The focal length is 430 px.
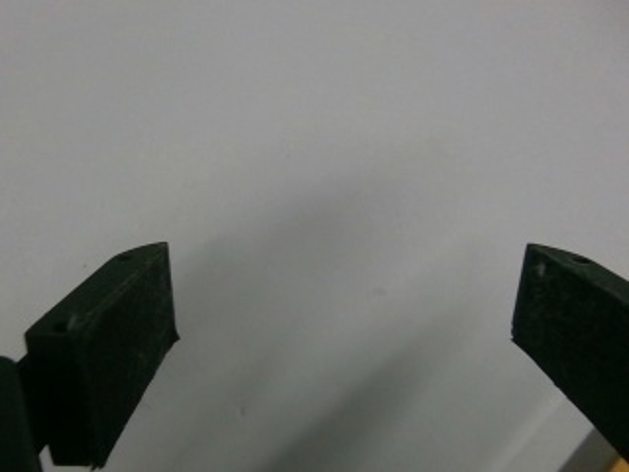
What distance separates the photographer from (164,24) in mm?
193

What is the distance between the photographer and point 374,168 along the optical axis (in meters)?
0.165

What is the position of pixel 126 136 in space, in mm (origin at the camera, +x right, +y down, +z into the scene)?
(-73, -39, 164)

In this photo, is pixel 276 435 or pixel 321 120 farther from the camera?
pixel 321 120

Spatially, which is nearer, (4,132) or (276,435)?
(276,435)

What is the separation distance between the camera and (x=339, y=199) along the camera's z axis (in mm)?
158

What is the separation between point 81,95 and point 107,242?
0.231ft

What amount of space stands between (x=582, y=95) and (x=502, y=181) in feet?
0.222

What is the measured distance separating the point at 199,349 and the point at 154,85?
0.113m

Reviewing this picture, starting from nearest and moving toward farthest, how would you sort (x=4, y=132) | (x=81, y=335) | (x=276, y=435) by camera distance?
(x=81, y=335) < (x=276, y=435) < (x=4, y=132)

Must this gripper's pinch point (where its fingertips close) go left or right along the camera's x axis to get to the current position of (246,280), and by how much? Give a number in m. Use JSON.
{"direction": "left", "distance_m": 0.030}

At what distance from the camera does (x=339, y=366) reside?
13.1cm

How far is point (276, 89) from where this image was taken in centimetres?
18.0

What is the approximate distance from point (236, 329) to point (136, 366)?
56 mm

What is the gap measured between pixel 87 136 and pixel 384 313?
5.09 inches

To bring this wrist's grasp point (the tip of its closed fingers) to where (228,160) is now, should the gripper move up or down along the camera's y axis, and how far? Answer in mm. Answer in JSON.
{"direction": "up", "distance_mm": 36}

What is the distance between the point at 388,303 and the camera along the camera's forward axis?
0.141m

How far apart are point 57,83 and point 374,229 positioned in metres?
0.142

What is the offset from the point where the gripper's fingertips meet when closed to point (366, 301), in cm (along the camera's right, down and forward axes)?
(1.0, 1.4, 2.7)

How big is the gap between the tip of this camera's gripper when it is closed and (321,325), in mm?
31

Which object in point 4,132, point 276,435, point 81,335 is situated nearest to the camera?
point 81,335

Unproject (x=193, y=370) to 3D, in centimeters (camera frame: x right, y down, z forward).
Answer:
(-3.6, 4.0, 12.7)

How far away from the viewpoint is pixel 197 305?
0.136m

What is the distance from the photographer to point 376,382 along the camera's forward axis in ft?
0.424

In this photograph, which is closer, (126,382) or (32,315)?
(126,382)

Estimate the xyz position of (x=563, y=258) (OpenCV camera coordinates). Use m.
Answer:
(0.050, 0.005, 0.086)

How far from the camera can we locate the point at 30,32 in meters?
0.185
